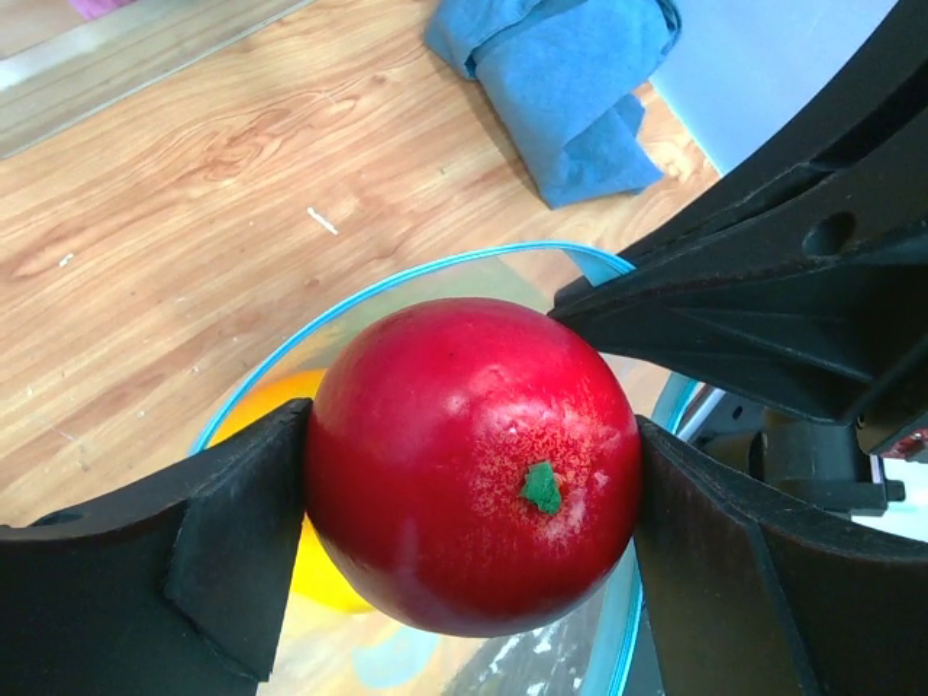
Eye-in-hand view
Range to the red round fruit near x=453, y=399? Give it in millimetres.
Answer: Approximately 107 mm.
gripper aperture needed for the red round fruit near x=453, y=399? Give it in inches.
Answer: 2.8 in or so.
